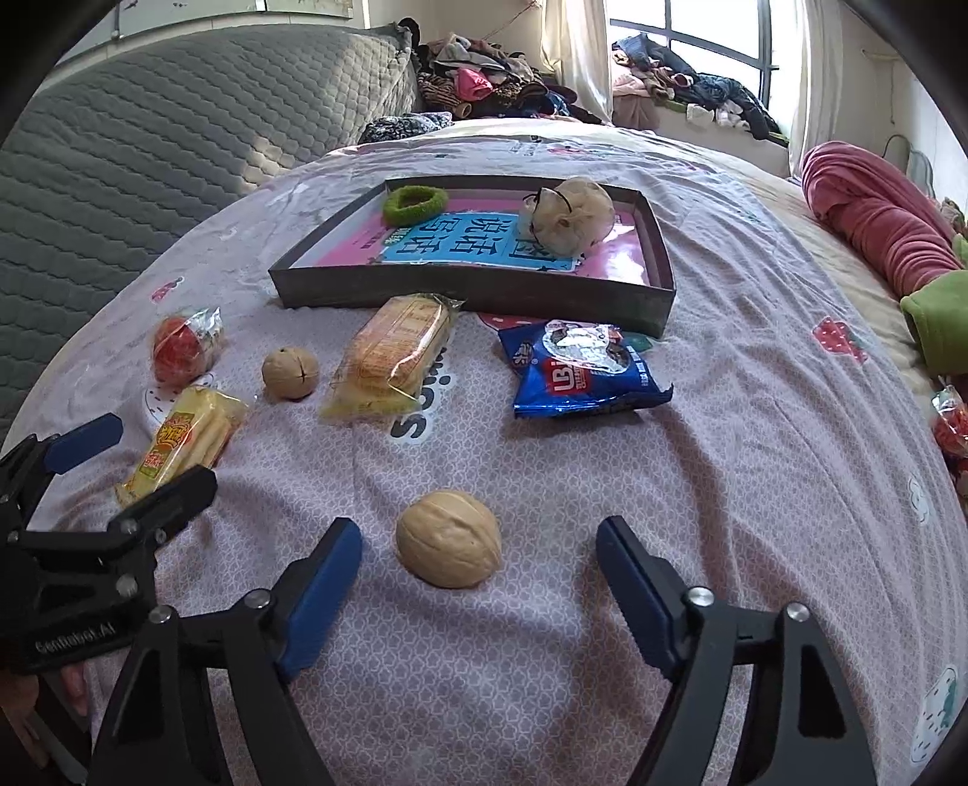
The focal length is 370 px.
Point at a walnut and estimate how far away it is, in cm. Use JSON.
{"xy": [449, 537], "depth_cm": 10.8}
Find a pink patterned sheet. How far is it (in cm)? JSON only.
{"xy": [755, 423], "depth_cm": 15.5}
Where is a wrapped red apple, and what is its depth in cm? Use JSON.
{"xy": [181, 350], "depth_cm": 18.4}
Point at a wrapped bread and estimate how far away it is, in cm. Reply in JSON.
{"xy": [397, 354], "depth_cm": 16.9}
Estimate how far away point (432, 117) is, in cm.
104.4
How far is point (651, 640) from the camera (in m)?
0.068
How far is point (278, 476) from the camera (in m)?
0.149
